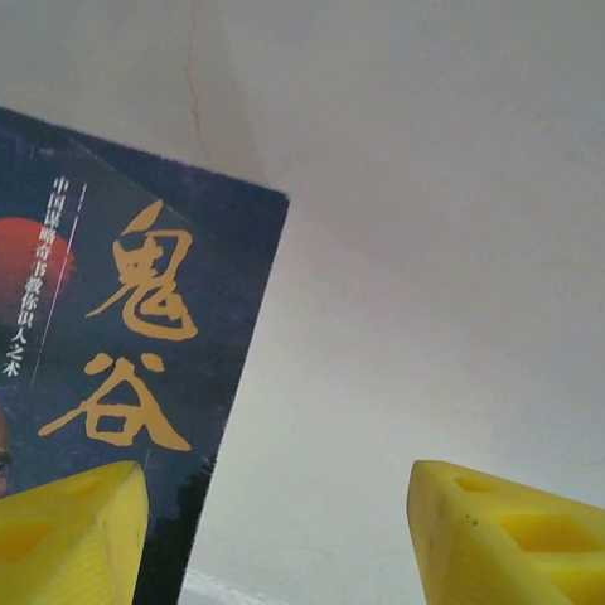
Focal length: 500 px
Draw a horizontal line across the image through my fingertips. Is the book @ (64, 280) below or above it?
above
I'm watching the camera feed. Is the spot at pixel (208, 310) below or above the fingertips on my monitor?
above
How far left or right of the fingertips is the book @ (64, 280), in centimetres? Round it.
left: 7
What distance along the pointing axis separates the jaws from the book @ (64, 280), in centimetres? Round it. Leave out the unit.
8
